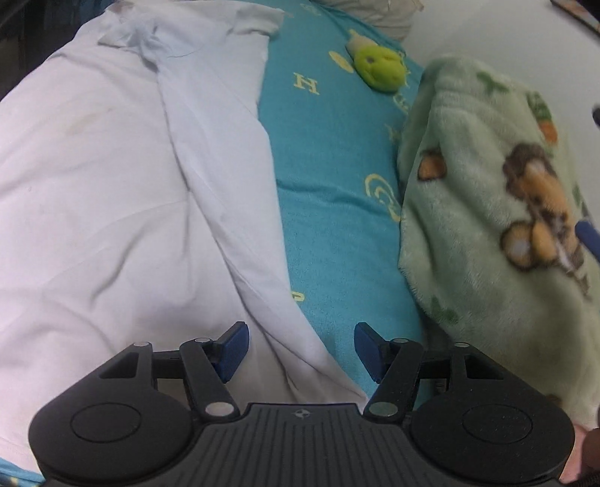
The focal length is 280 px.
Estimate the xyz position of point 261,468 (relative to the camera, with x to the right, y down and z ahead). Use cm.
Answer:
(-0.8, 3.9, 4.2)

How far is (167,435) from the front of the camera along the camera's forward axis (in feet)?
0.151

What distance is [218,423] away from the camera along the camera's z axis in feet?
0.183

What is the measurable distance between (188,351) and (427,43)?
1.489 m

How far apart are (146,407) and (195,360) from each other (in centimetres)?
3.0

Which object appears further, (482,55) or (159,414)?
(482,55)

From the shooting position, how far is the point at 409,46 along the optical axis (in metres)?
0.778

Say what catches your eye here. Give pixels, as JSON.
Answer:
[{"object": "teal bed sheet", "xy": [330, 157]}, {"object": "white shirt", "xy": [113, 180]}, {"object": "green plush toy", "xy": [379, 69]}]

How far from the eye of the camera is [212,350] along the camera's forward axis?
101 millimetres

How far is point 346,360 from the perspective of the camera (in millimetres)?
204

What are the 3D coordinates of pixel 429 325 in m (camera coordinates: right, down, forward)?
(0.140, 0.073, 0.282)

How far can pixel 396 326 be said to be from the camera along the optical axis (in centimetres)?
24.9

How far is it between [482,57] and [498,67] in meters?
0.122

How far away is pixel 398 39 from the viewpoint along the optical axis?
0.749 meters

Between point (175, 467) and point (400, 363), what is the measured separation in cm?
7.2

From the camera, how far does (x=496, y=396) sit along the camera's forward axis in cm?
5.5

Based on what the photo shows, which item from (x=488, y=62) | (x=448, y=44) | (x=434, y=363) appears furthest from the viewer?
(x=448, y=44)

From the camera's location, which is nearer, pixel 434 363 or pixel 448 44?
pixel 434 363
